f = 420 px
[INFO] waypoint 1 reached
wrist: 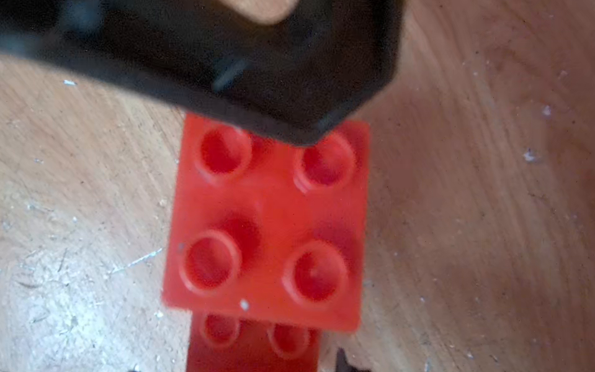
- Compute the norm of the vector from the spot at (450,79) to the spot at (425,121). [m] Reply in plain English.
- Estimated: 0.019 metres.
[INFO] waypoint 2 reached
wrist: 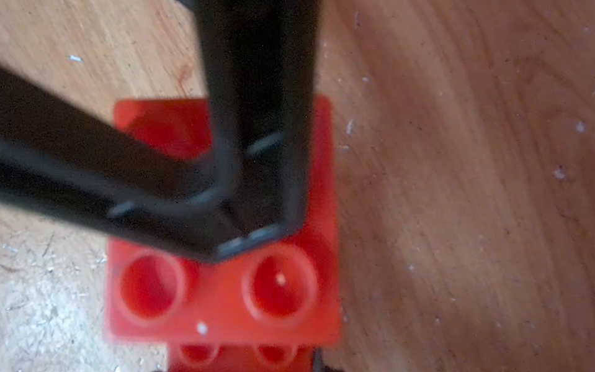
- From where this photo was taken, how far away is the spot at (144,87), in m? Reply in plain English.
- Roughly 0.153 metres.
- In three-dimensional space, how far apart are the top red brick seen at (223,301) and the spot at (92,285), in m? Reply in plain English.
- It's about 0.096 metres.
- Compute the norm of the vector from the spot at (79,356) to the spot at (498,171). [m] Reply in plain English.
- The distance is about 0.162 metres.
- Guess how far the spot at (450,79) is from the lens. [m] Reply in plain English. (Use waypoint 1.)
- Estimated at 0.172 metres.
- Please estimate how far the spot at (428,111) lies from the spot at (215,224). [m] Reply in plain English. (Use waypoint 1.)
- I'd say 0.121 metres.
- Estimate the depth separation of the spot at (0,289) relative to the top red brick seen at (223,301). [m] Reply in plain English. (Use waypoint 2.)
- I'd say 0.069 metres.
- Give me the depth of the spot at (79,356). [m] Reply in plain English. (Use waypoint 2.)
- It's about 0.143 metres away.
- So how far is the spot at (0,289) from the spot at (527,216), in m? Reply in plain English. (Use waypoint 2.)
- I get 0.191 metres.
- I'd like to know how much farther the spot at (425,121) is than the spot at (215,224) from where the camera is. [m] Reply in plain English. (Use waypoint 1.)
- About 0.096 metres.
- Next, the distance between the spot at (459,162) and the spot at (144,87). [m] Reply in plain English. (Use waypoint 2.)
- That's roughly 0.120 metres.
